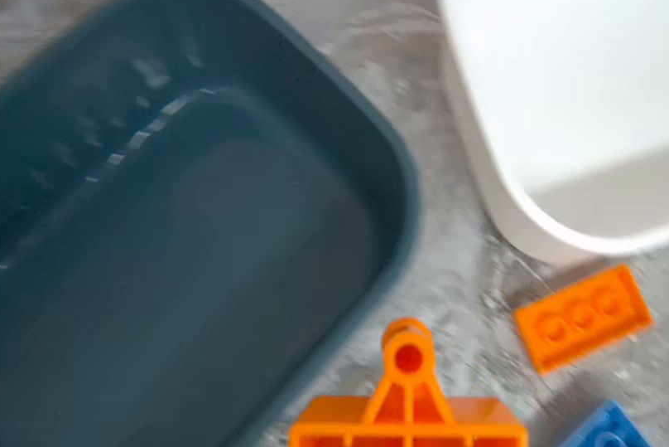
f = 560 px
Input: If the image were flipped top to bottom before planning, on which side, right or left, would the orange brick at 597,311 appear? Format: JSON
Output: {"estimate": "right"}
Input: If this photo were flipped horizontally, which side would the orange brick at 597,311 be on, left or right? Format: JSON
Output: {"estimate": "left"}
